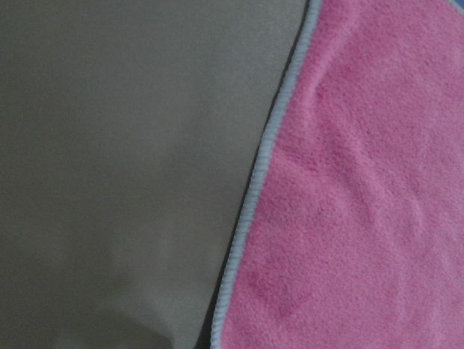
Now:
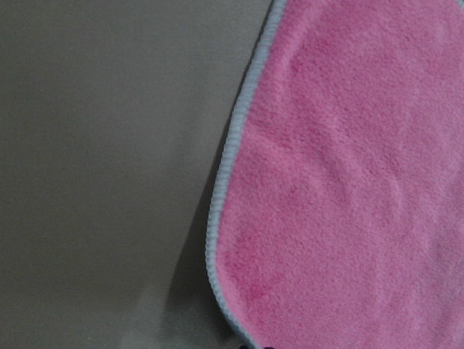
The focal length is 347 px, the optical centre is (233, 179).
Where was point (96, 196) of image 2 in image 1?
[136, 221]
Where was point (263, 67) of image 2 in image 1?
[291, 95]
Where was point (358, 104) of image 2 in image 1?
[380, 127]
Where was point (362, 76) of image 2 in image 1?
[384, 100]
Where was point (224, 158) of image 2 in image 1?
[252, 182]
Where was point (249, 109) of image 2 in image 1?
[278, 135]
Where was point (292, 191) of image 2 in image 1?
[319, 213]
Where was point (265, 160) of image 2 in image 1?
[293, 183]
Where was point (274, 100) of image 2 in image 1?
[301, 126]
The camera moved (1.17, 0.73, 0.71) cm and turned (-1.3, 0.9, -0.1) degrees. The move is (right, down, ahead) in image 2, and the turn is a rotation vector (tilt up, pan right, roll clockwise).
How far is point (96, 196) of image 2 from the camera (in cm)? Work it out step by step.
Same point in image 1: (136, 221)
Lens distortion: small
Without the rotation = (136, 221) rotated by (1.3, -0.9, 0.1) degrees = (130, 213)
Disparity in x = 130 − 96 = 34 px
Pixels from centre = 130 − 233 = -103 px
Depth = (focal length × move right − pixels from centre × move ahead) / disparity = (347 × 1.17 − (-103) × 0.71) / 34 = (405.99 − (-73.13)) / 34 = 479.12 / 34 = 14.1 cm
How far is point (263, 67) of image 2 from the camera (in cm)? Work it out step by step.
Same point in image 1: (291, 95)
Lens distortion: small
Without the rotation = (291, 95) rotated by (1.3, -0.9, 0.1) degrees = (286, 87)
Disparity in x = 286 − 263 = 23 px
Pixels from centre = 286 − 233 = 53 px
Depth = (focal length × move right − pixels from centre × move ahead) / disparity = (347 × 1.17 − 53 × 0.71) / 23 = (405.99 − 37.63) / 23 = 368.36 / 23 = 16.0 cm
